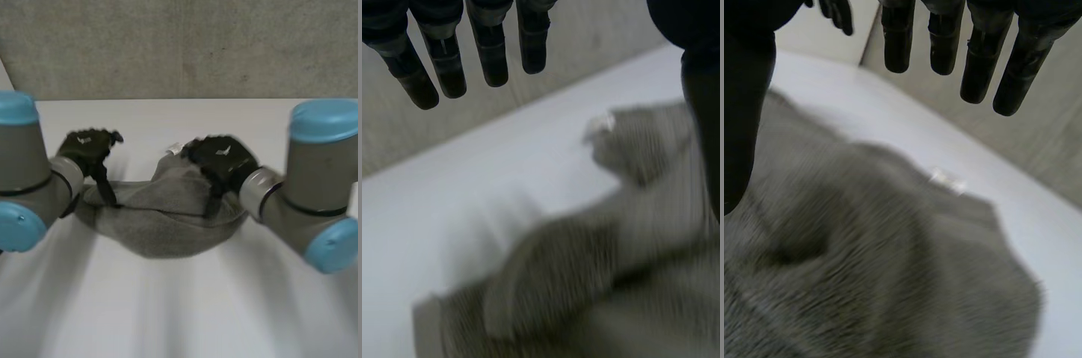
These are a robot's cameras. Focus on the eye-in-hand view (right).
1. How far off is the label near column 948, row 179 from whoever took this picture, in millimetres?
457 millimetres
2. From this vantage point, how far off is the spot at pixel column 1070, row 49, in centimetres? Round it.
55 centimetres
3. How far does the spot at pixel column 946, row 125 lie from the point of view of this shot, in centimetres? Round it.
70 centimetres
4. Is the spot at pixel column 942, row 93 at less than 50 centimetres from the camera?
no
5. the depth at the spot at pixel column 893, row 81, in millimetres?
820 millimetres
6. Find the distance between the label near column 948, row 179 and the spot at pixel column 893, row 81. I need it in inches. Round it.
18 inches
